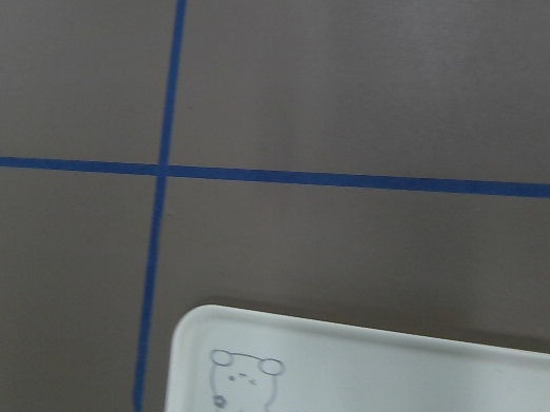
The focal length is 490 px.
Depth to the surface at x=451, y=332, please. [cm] approx. 35.5 cm
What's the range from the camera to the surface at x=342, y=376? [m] approx. 0.368 m
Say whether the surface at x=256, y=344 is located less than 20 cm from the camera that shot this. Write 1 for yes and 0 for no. 0
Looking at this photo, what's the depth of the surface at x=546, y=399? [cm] approx. 33.2 cm
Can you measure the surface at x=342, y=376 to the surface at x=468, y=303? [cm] approx. 10.7 cm
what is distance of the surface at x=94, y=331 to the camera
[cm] approx. 43.0 cm
